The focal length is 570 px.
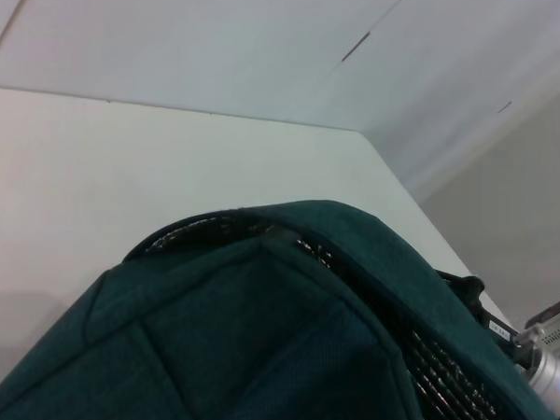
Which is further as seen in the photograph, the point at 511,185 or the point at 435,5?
the point at 511,185

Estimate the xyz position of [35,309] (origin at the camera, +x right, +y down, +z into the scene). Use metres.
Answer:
(-0.134, 0.055, 0.315)

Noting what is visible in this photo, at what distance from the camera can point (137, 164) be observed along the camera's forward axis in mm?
455

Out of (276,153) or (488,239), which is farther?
(488,239)

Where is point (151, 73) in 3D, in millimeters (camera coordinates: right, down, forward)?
(-107, -114, 476)

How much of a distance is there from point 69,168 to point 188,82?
15.7 centimetres

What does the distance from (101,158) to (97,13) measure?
103 millimetres

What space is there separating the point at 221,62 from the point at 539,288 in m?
1.374

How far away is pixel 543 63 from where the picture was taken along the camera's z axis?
3.763 feet

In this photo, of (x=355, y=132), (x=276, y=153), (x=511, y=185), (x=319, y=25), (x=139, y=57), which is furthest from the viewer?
(x=511, y=185)

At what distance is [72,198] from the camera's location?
0.385 metres

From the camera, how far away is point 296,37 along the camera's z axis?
1.810 ft

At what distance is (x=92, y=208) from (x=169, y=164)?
4.19 inches

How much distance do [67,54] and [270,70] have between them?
224 mm

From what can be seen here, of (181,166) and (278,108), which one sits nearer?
(181,166)

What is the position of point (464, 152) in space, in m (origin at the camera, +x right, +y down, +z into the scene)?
(0.469, -0.146, 1.459)

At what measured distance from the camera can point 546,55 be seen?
110.1 cm

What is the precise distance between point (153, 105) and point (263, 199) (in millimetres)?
137

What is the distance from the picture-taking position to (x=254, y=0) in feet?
1.540

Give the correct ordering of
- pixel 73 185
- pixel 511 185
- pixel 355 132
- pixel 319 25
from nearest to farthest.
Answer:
1. pixel 73 185
2. pixel 319 25
3. pixel 355 132
4. pixel 511 185

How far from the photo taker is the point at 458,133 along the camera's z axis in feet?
4.069

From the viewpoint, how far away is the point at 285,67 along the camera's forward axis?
588 millimetres

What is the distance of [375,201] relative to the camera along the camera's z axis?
76.1 cm
